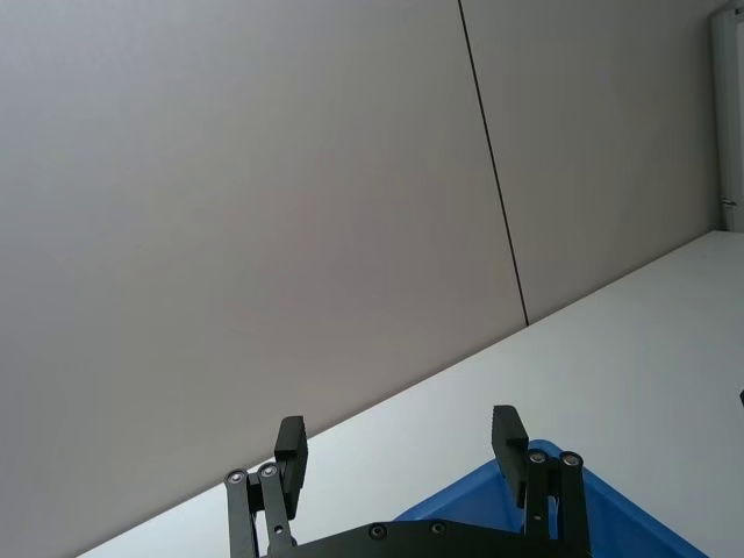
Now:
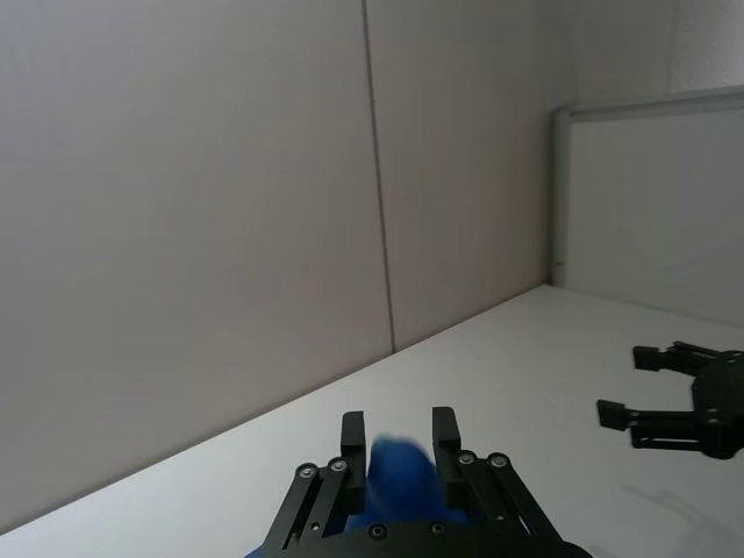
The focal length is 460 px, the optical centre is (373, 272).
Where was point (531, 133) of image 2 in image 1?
[677, 50]
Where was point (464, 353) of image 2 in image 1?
[605, 324]
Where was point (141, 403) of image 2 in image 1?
[275, 391]
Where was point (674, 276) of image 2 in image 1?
out of view
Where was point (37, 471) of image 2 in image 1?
[200, 449]
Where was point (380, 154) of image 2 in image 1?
[483, 115]
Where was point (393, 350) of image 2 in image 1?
[526, 322]
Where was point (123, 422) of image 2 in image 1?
[262, 408]
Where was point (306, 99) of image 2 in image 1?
[393, 74]
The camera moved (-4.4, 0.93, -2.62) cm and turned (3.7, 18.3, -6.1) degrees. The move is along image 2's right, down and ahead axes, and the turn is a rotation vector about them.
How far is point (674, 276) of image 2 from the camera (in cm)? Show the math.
Same point in image 1: out of view, so can't triangulate
Estimated depth ~ 76.8 cm
